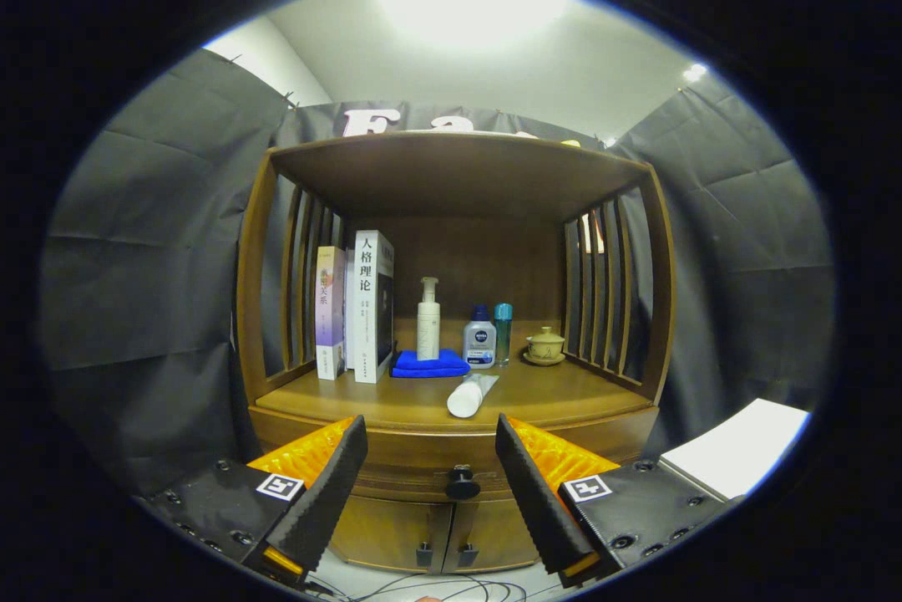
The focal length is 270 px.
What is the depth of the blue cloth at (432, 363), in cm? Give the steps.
True span: about 12.3 cm
Endpoints: (395, 365), (466, 362)
Apparent span = sqrt((466 - 395)^2 + (365 - 362)^2) = 71 px
Distance from the camera = focal length * true span / apparent span = 270 * 12.3 / 71 = 46.8 cm
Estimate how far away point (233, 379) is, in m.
0.708
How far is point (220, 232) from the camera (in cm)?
65.5
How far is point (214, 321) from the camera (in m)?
0.634
